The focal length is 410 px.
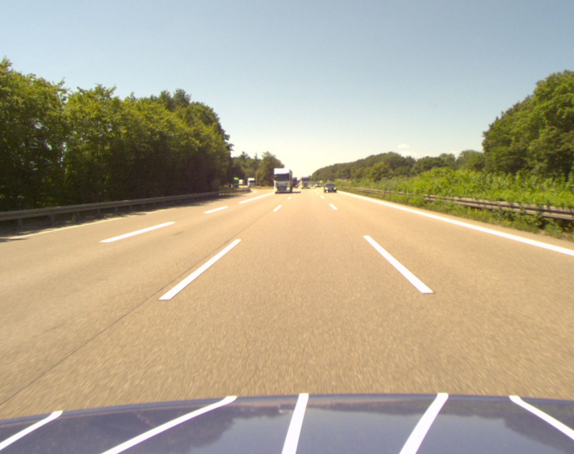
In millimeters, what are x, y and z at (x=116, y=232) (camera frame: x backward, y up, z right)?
(-15523, -131, -6256)

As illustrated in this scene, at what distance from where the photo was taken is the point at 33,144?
20.1 m

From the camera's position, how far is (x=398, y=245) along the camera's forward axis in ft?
33.4

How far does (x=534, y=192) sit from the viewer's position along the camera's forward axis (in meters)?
14.1

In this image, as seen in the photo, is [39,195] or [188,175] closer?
[39,195]

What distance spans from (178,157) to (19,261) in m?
34.0

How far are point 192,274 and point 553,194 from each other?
1160 centimetres

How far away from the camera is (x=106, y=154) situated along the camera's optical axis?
26815mm

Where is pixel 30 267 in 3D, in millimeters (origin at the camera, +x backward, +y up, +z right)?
(-9256, -820, -5520)

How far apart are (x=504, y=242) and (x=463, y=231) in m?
2.09

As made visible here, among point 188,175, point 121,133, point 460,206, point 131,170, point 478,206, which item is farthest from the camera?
point 188,175

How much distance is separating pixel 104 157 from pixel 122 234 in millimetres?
16184

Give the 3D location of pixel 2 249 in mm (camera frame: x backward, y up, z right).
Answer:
(-12252, -570, -8108)

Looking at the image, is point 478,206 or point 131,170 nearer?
point 478,206

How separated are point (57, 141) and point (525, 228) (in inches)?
849

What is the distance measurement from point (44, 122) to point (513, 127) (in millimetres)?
61381

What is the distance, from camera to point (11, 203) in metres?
19.4

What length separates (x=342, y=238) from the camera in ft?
39.0

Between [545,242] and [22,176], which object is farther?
[22,176]

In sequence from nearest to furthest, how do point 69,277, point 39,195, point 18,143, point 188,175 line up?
point 69,277 < point 18,143 < point 39,195 < point 188,175

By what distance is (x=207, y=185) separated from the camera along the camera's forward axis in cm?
5431

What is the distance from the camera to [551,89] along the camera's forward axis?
51.6 metres

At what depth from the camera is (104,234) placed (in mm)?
14789
